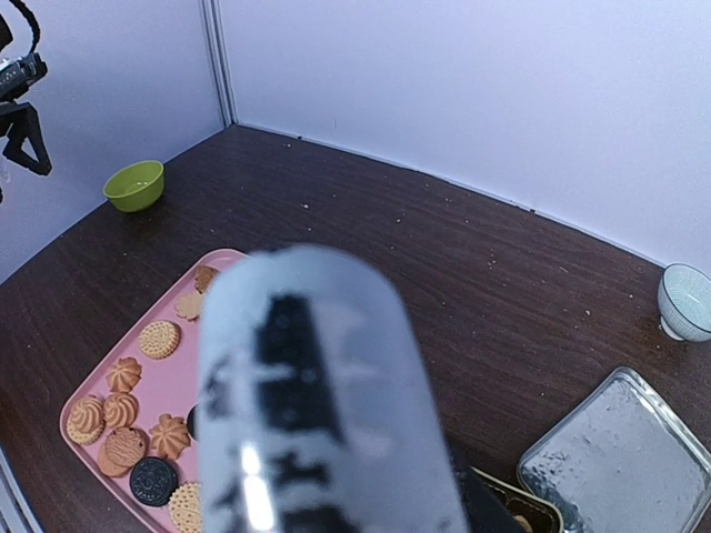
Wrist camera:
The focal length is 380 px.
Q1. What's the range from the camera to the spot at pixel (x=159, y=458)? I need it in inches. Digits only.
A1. 10.7

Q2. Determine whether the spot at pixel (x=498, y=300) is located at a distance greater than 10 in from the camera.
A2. yes

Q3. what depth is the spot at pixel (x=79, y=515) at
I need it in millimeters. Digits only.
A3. 226

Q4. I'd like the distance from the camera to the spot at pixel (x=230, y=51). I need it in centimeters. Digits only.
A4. 70.3

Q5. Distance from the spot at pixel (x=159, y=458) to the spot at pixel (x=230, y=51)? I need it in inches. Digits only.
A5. 30.6

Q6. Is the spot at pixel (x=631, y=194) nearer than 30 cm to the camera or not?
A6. no

